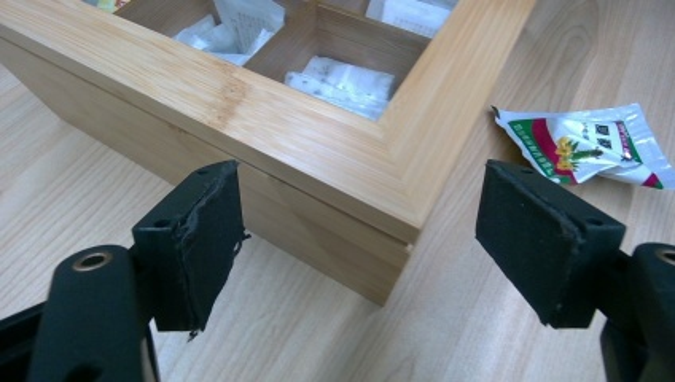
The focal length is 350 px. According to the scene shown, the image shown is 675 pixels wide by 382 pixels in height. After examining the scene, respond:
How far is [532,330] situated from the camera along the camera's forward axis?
151 millimetres

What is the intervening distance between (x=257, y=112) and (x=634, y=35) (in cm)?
29.3

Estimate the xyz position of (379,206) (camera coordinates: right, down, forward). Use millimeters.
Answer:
(10, 4, 83)

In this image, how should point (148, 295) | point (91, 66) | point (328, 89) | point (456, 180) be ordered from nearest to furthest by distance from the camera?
1. point (148, 295)
2. point (91, 66)
3. point (328, 89)
4. point (456, 180)

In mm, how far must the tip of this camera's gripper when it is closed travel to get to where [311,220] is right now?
20

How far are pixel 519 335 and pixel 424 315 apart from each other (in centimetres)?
4.2

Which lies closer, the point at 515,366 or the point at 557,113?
the point at 515,366

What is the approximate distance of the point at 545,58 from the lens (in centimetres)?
23.6

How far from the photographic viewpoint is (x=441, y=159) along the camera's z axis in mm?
89

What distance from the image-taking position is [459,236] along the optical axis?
17.3 centimetres

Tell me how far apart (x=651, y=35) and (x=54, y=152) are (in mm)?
405

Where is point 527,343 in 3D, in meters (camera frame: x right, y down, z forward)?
(0.083, 0.066, 0.149)

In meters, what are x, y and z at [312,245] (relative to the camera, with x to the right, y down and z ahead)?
(-0.010, 0.022, 0.138)

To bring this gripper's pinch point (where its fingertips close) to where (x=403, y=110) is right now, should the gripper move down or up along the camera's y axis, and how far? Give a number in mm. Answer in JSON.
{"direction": "up", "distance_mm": 25}

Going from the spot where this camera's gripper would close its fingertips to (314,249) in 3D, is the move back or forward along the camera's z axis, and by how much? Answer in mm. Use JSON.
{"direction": "forward", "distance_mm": 29}

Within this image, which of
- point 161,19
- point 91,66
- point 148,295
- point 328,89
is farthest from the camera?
point 161,19

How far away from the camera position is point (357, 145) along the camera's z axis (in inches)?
3.61

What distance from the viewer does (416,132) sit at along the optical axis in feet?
0.31

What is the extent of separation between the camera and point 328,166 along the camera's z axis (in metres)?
0.09

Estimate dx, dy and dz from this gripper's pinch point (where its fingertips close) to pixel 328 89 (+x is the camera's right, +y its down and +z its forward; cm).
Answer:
(-1.3, -4.3, 2.9)

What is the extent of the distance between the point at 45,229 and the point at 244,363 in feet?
0.42

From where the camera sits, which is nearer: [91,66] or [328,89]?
[91,66]

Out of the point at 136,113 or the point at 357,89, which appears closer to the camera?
the point at 136,113

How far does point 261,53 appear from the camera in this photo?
131 millimetres

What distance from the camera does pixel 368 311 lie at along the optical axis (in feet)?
0.51

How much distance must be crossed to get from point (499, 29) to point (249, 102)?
0.09m
